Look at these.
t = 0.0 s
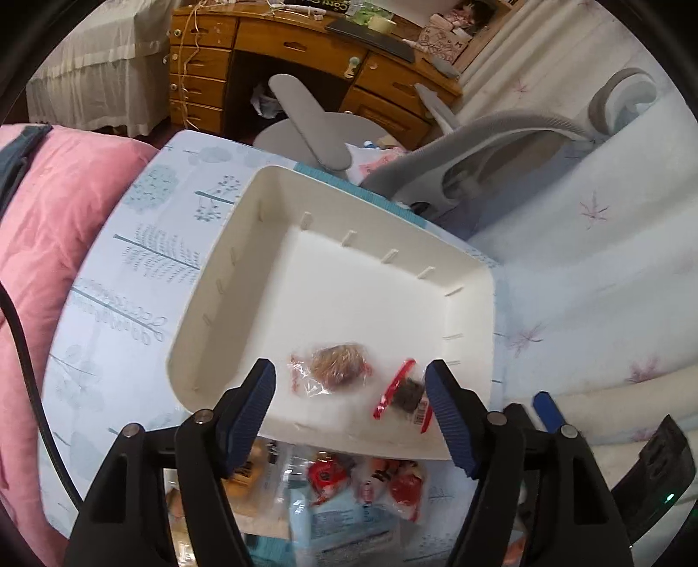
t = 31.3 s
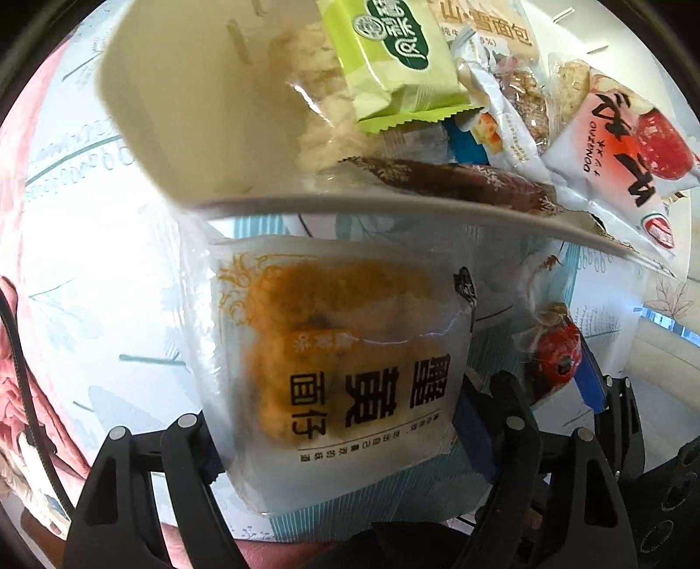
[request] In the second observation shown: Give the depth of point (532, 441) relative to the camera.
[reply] 2.3 inches
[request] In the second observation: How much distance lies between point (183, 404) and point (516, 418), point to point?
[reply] 6.9 inches
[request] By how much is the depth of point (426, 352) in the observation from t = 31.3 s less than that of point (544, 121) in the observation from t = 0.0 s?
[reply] 4.4 inches
